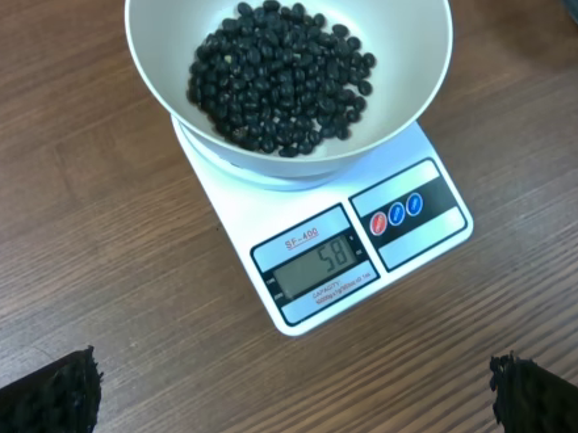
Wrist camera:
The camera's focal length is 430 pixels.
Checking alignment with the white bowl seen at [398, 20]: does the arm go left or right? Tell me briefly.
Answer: right
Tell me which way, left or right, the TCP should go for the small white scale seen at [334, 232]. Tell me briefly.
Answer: That's right.
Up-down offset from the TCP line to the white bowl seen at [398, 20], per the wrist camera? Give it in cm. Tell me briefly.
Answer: 7.2 centimetres up in the wrist view.
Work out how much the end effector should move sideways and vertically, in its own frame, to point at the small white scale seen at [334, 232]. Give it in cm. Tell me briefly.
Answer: Move 1.8 centimetres right and 5.3 centimetres down.
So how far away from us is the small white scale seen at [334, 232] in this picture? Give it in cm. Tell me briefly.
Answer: That's 27.6 centimetres.
